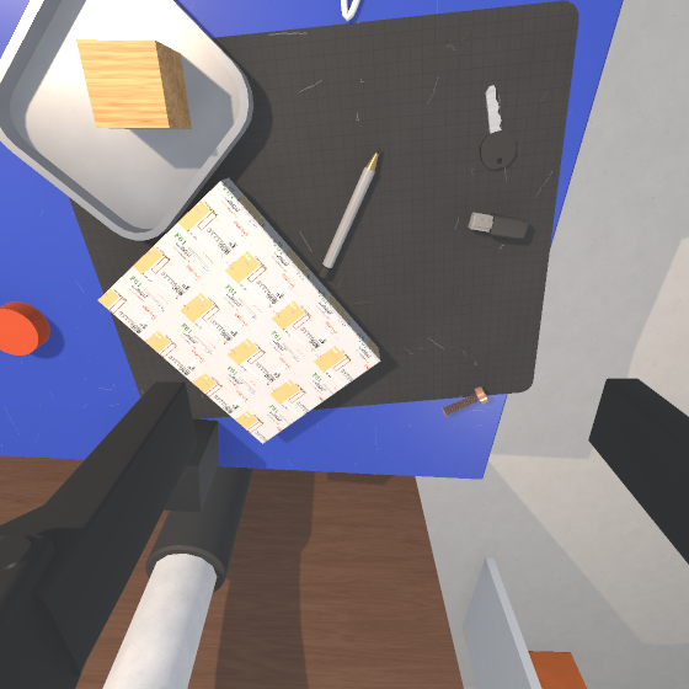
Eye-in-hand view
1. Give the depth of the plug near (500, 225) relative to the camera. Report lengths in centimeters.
31.8
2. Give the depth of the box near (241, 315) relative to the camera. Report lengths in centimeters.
33.4
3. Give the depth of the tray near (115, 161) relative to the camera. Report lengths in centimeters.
30.5
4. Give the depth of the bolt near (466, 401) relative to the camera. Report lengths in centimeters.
39.2
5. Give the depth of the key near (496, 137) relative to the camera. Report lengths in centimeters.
30.1
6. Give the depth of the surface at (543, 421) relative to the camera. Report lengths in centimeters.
151.9
